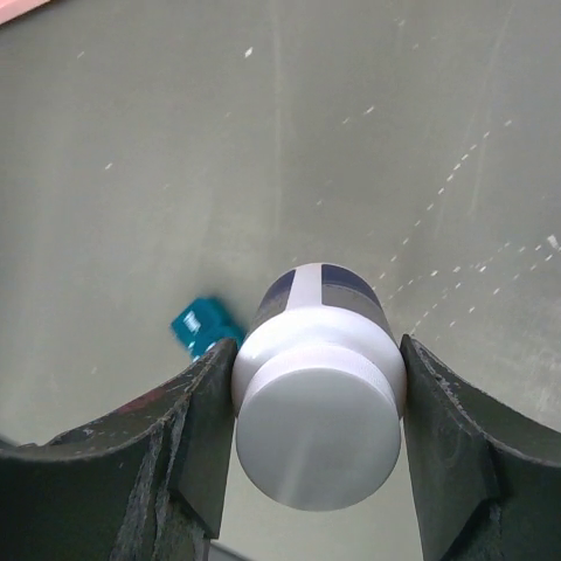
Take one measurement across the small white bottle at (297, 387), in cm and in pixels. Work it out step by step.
Real span ≈ 4.7 cm
Edges: (233, 387), (404, 387)
Apparent span = 404 - 233 = 171 px
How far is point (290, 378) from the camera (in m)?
0.102
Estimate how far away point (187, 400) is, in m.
0.092
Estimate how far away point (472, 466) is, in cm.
7.6
